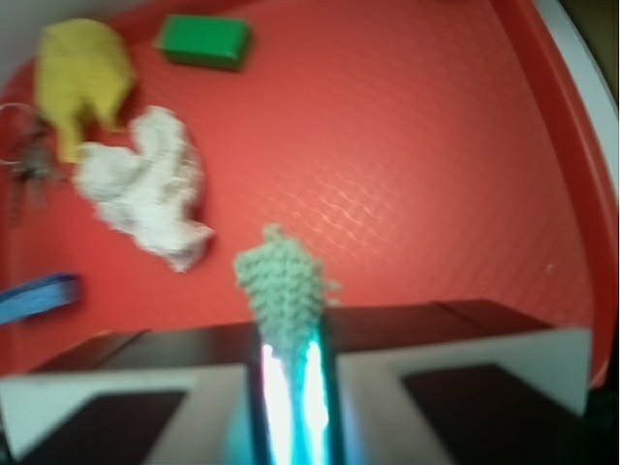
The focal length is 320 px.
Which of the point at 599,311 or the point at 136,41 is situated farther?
the point at 136,41

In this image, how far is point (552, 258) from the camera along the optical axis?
6.68 inches

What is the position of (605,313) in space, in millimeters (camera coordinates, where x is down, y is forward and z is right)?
(41, 155, 169)

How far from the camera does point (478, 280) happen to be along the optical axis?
17.6 centimetres

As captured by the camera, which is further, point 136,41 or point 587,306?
point 136,41

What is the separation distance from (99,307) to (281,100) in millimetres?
192

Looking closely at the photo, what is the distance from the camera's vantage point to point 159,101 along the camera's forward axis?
229 mm

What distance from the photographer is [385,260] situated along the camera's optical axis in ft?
0.611

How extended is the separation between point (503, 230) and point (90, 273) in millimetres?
272

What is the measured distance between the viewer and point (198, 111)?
0.729ft

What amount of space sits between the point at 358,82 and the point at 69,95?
0.205m

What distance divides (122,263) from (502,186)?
24.9 centimetres

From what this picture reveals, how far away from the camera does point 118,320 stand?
0.705 ft

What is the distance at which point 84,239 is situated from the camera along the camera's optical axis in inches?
8.97

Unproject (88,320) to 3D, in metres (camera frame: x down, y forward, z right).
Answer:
(0.059, 0.219, -0.146)

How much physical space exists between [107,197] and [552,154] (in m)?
0.270

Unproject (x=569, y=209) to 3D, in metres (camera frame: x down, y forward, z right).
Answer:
(-0.016, 0.171, 0.158)

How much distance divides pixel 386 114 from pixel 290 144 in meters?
0.064

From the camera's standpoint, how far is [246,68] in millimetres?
222

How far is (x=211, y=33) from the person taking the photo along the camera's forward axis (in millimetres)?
214
